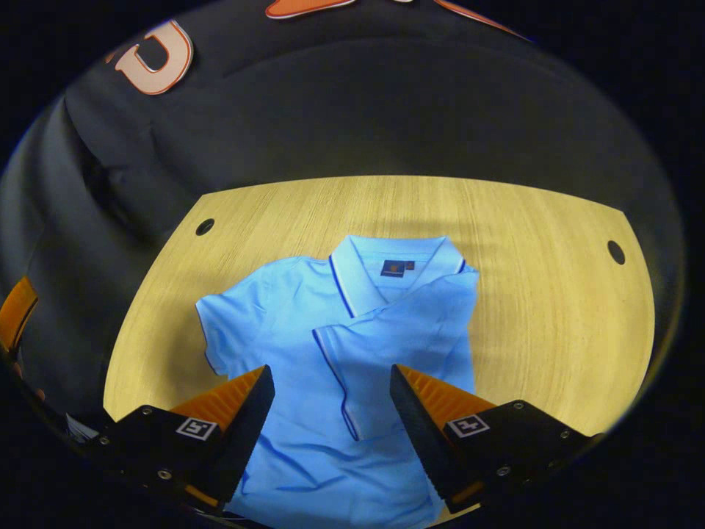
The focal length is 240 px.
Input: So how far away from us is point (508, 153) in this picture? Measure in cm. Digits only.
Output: 28.5
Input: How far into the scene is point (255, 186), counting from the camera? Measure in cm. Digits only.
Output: 49.4
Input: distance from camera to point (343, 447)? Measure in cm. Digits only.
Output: 16.7
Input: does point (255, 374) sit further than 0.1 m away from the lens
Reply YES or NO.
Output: YES
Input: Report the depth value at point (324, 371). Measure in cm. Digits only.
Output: 22.7
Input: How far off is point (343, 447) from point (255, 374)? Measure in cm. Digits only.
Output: 14.8
